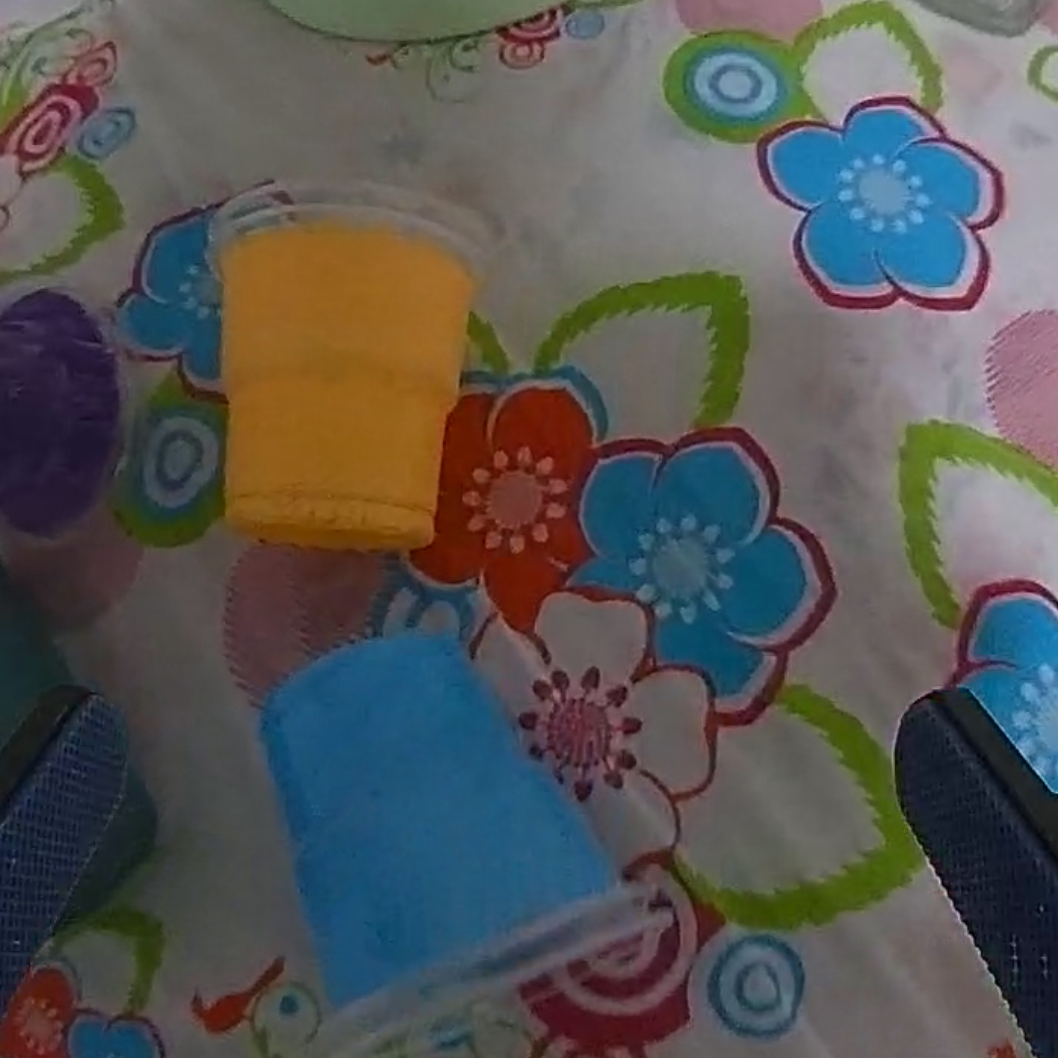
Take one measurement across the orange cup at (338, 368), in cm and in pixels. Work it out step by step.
Actual span ~ 6.0 cm
Endpoints: (222, 368), (461, 368)
Apparent span = 461 - 222 = 239 px
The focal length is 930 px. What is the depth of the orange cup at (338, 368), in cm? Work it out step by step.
Depth = focal length * actual span / apparent span = 930 * 6.0 / 239 = 23.3 cm
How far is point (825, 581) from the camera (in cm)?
23.5
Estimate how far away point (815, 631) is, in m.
0.23
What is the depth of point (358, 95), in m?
0.33
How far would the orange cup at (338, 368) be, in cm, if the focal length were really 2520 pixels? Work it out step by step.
Depth = focal length * actual span / apparent span = 2520 * 6.0 / 239 = 63.3 cm
